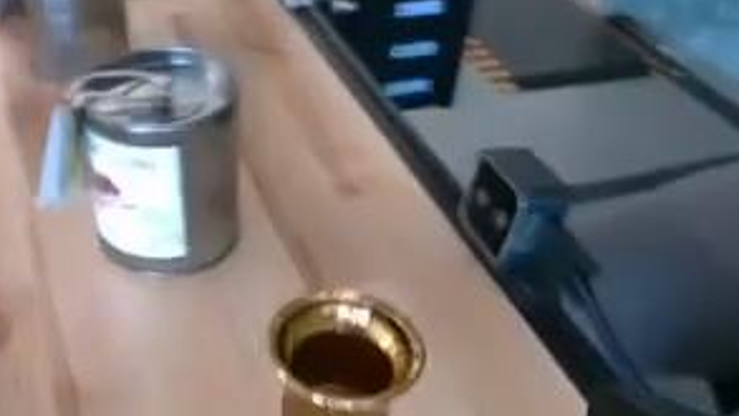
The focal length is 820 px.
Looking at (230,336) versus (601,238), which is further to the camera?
(601,238)

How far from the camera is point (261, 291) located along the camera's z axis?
41.4 cm

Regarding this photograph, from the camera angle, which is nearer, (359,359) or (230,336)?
(359,359)

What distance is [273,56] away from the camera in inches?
24.29

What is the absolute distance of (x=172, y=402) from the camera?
0.350 m

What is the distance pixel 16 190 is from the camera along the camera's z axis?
46.1 centimetres

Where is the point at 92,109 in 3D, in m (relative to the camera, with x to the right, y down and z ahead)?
(-0.129, -0.046, 0.371)

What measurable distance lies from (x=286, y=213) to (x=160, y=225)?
9.2 cm

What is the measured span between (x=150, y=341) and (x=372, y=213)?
15.4cm

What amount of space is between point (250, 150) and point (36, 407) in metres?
0.228

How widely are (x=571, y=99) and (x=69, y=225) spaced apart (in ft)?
6.791

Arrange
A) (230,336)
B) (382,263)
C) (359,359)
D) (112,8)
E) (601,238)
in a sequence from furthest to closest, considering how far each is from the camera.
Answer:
(601,238) > (112,8) > (382,263) > (230,336) > (359,359)

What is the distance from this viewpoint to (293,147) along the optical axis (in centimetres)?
52.2

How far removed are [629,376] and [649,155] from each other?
6.223 ft

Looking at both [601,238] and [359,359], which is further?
[601,238]

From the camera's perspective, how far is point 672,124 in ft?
7.590

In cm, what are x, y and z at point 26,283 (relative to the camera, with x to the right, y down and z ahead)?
(-17.7, 3.8, 39.9)

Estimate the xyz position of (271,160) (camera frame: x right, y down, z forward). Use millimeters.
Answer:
(-62, -29, 507)

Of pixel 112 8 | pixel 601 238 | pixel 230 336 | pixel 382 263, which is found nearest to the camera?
pixel 230 336

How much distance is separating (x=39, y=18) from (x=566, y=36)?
2.320 meters

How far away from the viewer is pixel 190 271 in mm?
414

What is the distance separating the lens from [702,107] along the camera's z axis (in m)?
2.399

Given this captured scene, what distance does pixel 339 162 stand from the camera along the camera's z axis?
1.685 ft
